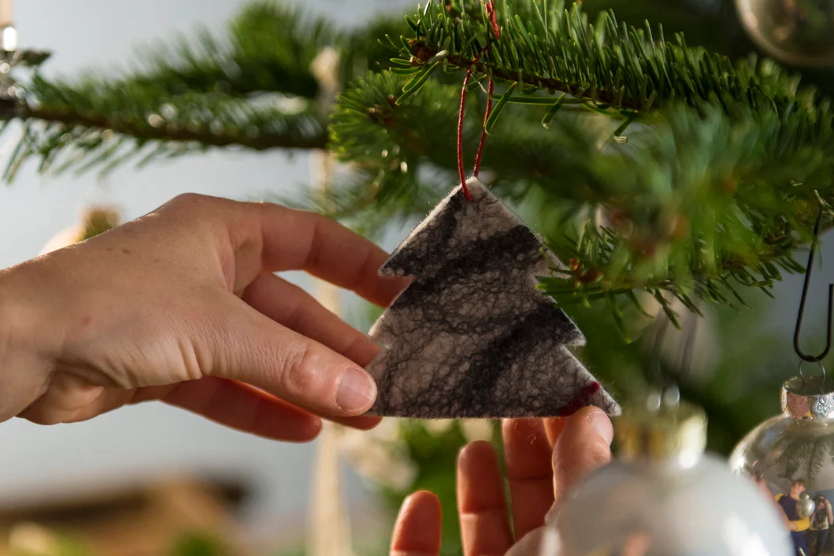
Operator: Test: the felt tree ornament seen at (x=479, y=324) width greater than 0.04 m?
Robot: Yes
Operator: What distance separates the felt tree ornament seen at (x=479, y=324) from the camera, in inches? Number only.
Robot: 19.6
